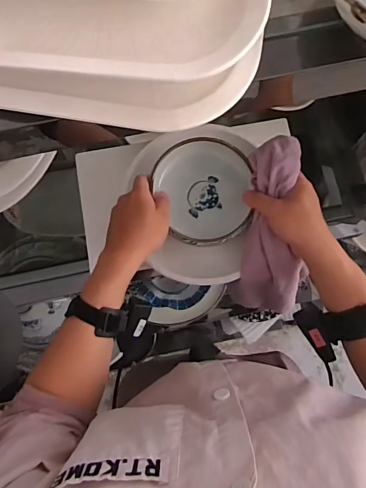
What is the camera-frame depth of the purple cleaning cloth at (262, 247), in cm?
56.3
